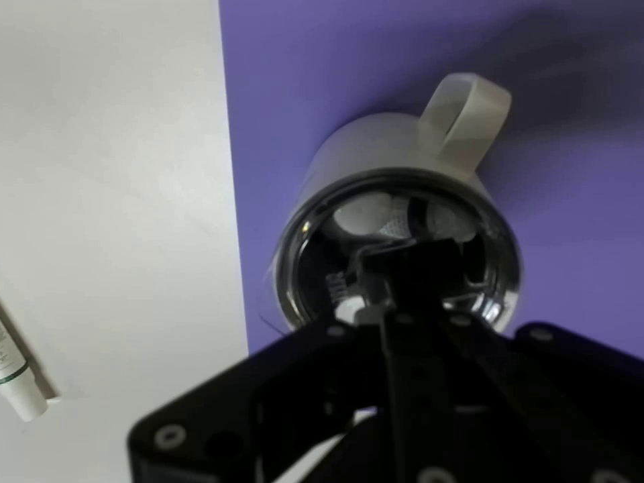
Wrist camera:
Input: Pick the farther one: the point at (306, 196) or the point at (58, 259).
Output: The point at (58, 259)
Input: Pick the farther one: the point at (625, 37) or the looped handle located at (478, 127).
Output: The point at (625, 37)
Input: Pick the farther one: the point at (400, 212) or the point at (16, 198).
Output: The point at (16, 198)
Input: Pick the farther one: the glossy dark lid located at (378, 215) or the point at (524, 93).
Output: The point at (524, 93)
Input: How far does the point at (494, 28) lie from the point of view of this shot? A rough figure will do.
Output: 9 in
